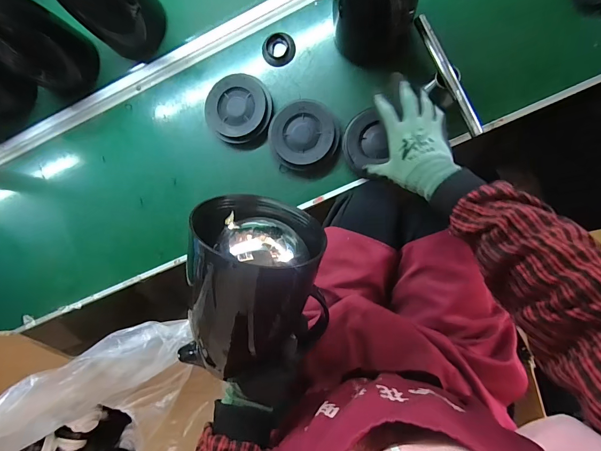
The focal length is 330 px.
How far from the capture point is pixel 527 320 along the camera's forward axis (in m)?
0.338

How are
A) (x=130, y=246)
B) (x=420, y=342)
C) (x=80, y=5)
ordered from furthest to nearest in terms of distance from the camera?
(x=130, y=246)
(x=80, y=5)
(x=420, y=342)

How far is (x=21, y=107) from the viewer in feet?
2.350

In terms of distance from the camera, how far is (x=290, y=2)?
0.599 metres

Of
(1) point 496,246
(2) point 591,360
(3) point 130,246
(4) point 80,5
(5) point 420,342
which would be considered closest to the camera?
(2) point 591,360

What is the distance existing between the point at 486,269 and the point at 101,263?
2.225 ft

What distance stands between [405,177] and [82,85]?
67.3 cm

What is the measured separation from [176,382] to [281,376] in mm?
310

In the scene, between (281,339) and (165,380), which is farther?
(165,380)

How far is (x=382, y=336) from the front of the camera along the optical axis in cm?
46.8

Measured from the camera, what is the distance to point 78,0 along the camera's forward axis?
0.522 meters

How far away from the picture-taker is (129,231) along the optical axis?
64.8 cm

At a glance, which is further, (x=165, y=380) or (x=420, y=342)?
(x=165, y=380)

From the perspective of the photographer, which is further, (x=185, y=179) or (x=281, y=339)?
(x=185, y=179)

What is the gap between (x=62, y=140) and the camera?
2.342 feet

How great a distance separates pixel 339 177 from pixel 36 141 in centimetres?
66.4

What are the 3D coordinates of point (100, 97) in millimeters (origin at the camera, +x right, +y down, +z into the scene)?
(-418, -267, 689)

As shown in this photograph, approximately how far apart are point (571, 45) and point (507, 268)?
0.437 m

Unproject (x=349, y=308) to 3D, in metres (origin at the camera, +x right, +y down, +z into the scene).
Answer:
(0.073, 0.123, 0.490)

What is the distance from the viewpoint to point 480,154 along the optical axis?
50.46 inches

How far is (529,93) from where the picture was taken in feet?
1.737

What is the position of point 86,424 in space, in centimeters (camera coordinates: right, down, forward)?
(-48.4, 44.9, 74.7)

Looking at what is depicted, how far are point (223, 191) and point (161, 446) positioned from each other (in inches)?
18.83
